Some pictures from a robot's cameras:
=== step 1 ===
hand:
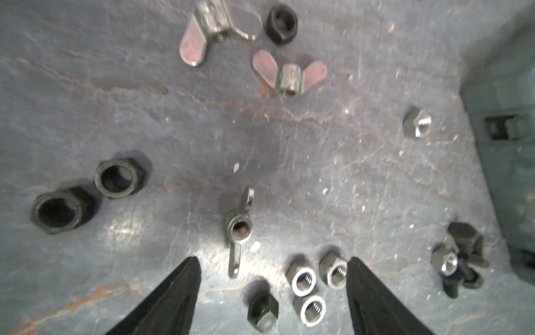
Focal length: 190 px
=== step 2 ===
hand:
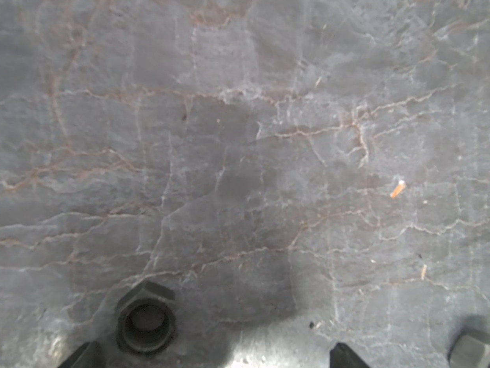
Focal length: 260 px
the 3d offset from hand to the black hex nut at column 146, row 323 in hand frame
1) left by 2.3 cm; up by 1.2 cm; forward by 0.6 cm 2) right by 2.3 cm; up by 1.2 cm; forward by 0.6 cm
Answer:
1)
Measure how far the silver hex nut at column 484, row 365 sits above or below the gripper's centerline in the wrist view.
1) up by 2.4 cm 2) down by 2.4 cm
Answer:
2)
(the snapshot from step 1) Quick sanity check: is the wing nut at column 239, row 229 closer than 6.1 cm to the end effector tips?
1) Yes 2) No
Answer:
1)
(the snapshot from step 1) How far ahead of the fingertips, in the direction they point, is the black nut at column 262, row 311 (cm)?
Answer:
1.3 cm
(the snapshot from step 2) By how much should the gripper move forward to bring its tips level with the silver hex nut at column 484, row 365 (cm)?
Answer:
1.4 cm
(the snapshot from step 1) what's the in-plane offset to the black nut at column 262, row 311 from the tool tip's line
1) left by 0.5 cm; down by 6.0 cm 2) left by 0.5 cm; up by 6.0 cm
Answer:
1)
